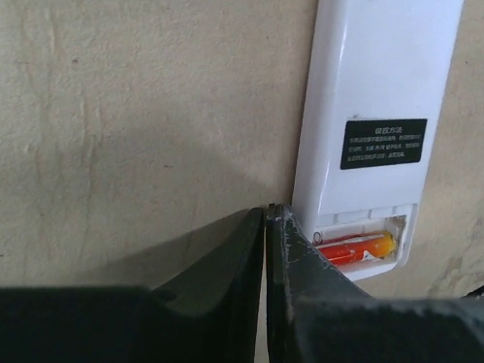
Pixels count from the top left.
Compute the depth of the black label in camera coordinates. Answer in a sentence.
I'd say 14.6 cm.

What's the black label's width? Tell me briefly.
Somewhere near 1.6 cm.

